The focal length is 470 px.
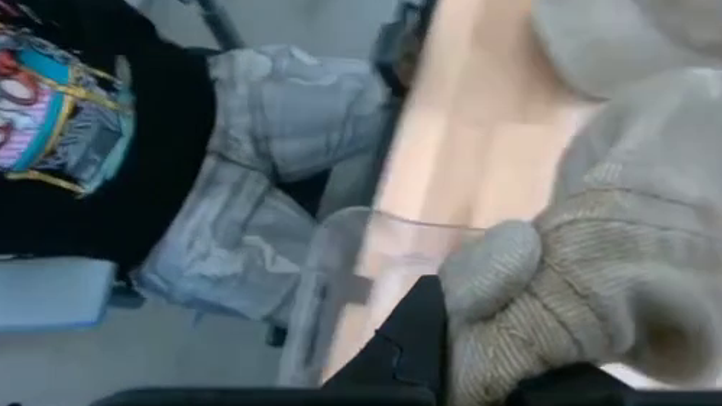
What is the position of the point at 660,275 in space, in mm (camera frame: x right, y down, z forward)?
(52, 12, 76)

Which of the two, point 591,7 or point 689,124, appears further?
point 591,7

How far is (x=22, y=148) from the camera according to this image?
1.790 feet

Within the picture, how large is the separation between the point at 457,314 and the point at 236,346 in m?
1.34

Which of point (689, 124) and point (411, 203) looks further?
point (411, 203)

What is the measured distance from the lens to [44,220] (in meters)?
0.59

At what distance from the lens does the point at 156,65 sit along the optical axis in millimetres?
666

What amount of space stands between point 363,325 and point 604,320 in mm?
341

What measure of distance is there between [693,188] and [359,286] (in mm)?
344

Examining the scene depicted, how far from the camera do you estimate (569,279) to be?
7.2 cm

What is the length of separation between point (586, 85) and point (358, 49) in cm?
132.4

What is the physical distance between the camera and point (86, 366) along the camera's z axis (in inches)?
58.57

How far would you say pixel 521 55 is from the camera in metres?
0.43

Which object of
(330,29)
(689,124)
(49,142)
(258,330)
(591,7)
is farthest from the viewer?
(330,29)

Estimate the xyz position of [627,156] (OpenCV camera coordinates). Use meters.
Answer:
(0.049, -0.008, 0.081)

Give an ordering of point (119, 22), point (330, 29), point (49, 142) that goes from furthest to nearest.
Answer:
point (330, 29), point (119, 22), point (49, 142)

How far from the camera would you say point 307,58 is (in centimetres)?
76.9

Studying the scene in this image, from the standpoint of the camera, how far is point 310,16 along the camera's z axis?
1758mm

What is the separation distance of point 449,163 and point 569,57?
13.5 cm

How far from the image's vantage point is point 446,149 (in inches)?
16.77

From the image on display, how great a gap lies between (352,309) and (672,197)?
0.35 m

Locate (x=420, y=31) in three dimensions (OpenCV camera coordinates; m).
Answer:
(0.057, -0.162, 0.439)

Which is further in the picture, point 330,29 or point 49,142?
point 330,29
